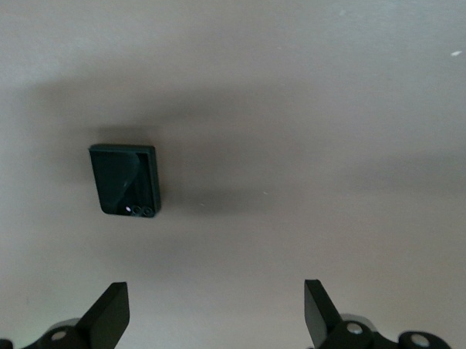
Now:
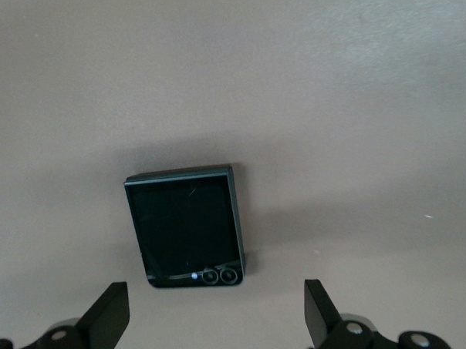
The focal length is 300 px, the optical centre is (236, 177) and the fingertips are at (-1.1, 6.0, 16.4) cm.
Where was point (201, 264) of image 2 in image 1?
[132, 202]
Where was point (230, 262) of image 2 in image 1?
[148, 203]
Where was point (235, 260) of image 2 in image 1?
[151, 202]
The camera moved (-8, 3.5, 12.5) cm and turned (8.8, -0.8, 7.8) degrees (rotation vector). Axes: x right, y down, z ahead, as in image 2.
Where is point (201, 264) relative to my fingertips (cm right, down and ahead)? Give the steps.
Match in image 1: (132, 202)
Lens distortion: small
Without the rotation = (132, 202) rotated by (-8.8, 0.8, -7.8) degrees = (141, 263)
Parallax in x = 141 - 201 = -60 px
Pixels from centre = 141 - 236 = -95 px
Depth = (focal length * move right - pixels from centre * move ahead) / parallax = (300 * (-8) - (-95) * 12.5) / (-60) = (-2400 - (-1187.5)) / (-60) = -1212.5 / (-60) = 20.2 cm
Right of the camera = (x - centre x) * depth / focal length = (201 - 236) * 20.2 / 300 = -2.4 cm
Down from the camera = (y - centre y) * depth / focal length = (264 - 177) * 20.2 / 300 = 5.9 cm
From the fingertips = (right, down, depth) - fingertips = (-2.4, 5.9, 20.2) - (-1.1, 6.0, 16.4) = (-1.3, -0.1, 3.8) cm
Is that point where the fingertips would close? no
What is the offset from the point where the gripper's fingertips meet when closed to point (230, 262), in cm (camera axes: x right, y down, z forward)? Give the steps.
Match in image 1: (148, 203)
Lens distortion: small
Without the rotation = (148, 203) rotated by (-8.8, 0.8, -7.8) degrees = (158, 262)
Parallax in x = 158 - 230 = -72 px
Pixels from centre = 158 - 236 = -78 px
Depth = (focal length * move right - pixels from centre * move ahead) / parallax = (300 * (-8) - (-78) * 12.5) / (-72) = (-2400 - (-975)) / (-72) = -1425 / (-72) = 19.8 cm
Right of the camera = (x - centre x) * depth / focal length = (230 - 236) * 19.8 / 300 = -0.4 cm
Down from the camera = (y - centre y) * depth / focal length = (262 - 177) * 19.8 / 300 = 5.6 cm
From the fingertips = (right, down, depth) - fingertips = (-0.4, 5.6, 19.8) - (-1.1, 6.0, 16.4) = (0.7, -0.4, 3.4) cm
Is that point where the fingertips would close? no
